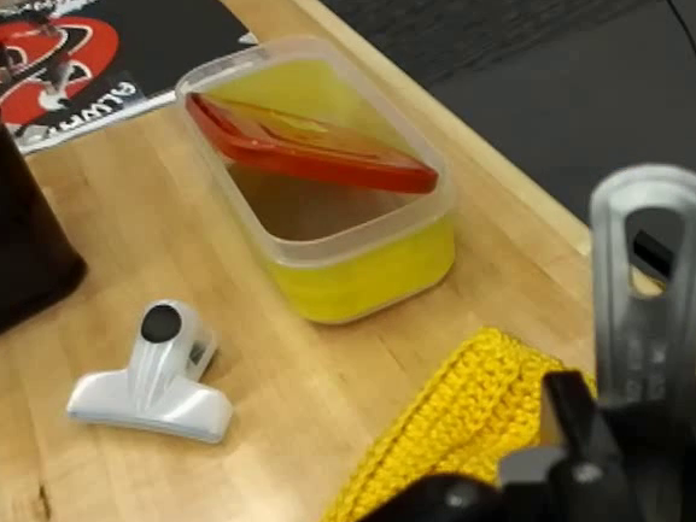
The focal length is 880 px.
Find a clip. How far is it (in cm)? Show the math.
Location: (159, 379)
Opposite edges: (145, 429), (166, 301)
Size in pixels = √((166 − 145)² + (429 − 301)²) = 130 px
Physical size ≈ 6.8 cm
Depth = focal length × physical size / size in pixels = 880 × 6.8 / 130 = 46.0 cm
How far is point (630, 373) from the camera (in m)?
0.159
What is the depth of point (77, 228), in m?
0.607
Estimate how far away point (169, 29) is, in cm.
80.7
